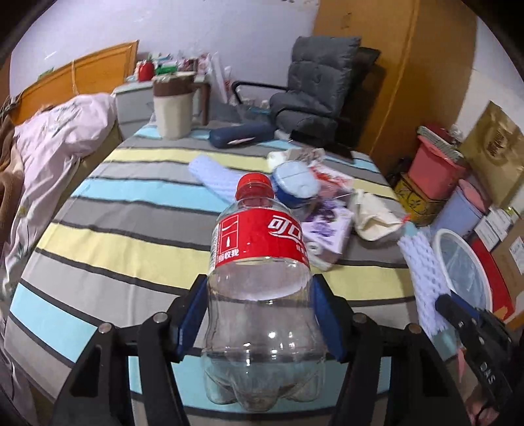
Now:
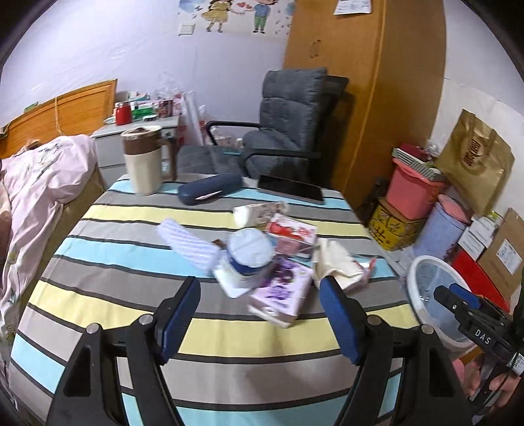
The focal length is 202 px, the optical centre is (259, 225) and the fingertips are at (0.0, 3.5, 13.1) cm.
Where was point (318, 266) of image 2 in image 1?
[359, 210]
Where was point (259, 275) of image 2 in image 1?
[303, 209]
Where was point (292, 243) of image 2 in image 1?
[330, 188]
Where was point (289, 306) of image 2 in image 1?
[333, 243]
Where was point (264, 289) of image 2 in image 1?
[308, 224]
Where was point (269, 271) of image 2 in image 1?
[312, 208]
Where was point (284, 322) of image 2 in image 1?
[325, 263]
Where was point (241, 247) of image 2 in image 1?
[288, 177]
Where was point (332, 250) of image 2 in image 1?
[369, 200]
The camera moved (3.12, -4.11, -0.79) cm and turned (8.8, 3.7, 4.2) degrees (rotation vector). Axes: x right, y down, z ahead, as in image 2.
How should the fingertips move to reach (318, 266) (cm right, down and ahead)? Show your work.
Same point in image 1: (359, 210)
Lens distortion: too large to triangulate
Depth ~ 22.4 cm
Right of the camera ~ 6.9 cm
Down from the camera ~ 4.8 cm
Offset = (right, down, depth) - fingertips = (6.9, 4.8, 22.4) - (0.0, 3.5, 13.1) = (6.9, 1.3, 9.3) cm
Is that point where the fingertips would close? no
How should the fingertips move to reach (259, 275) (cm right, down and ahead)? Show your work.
Same point in image 1: (303, 209)
Lens distortion: small
Without the rotation = (303, 209) rotated by (-8.8, -3.7, -4.2) degrees = (289, 237)
Parallax in y = 237 - 275 = -38 px
Pixels from centre = 237 - 225 = 12 px
Depth = (focal length * move down - pixels from centre * move ahead) / parallax = (202 * (-4.11) - 12 * (-0.79)) / (-38) = (-830.22 - (-9.48)) / (-38) = -820.74 / (-38) = 21.6 cm
Right of the camera ~ 0.1 cm
Down from the camera ~ 5.5 cm
Offset = (right, down, depth) - fingertips = (0.1, 5.5, 21.6) - (0.0, 3.5, 13.1) = (0.1, 2.0, 8.5) cm
Is that point where the fingertips would close? no
